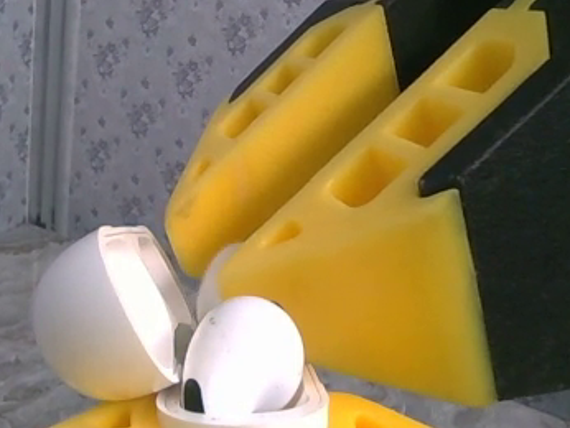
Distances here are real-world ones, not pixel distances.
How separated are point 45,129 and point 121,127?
0.352 ft

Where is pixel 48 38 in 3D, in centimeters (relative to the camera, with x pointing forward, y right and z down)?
(78.6, -29.9, -22.2)

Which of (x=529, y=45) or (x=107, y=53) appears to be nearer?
(x=529, y=45)

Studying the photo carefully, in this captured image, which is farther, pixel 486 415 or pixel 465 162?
pixel 486 415

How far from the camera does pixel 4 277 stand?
0.703 m

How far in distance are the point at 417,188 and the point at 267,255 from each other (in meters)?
0.021

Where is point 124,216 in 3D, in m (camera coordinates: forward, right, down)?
(0.859, -0.218, 0.003)

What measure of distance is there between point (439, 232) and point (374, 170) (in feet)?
0.048

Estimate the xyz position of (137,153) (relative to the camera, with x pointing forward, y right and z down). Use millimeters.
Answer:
(822, -191, -78)

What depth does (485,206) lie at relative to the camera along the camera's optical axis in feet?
0.245

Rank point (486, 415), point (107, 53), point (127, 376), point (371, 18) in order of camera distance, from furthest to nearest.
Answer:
point (107, 53)
point (486, 415)
point (371, 18)
point (127, 376)

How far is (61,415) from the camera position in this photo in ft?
1.728

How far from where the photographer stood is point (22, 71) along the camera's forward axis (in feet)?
2.556

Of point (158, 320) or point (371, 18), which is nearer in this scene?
point (158, 320)

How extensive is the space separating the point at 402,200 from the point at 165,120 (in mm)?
742

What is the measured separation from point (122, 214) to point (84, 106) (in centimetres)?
15.3

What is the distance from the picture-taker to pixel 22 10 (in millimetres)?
748

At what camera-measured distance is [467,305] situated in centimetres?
7.9

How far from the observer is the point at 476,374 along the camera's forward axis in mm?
83

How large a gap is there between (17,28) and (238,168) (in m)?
0.746

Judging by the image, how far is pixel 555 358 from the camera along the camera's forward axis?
8.5cm

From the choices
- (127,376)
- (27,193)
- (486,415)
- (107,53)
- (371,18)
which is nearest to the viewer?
(127,376)

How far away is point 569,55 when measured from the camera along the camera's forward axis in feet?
0.245
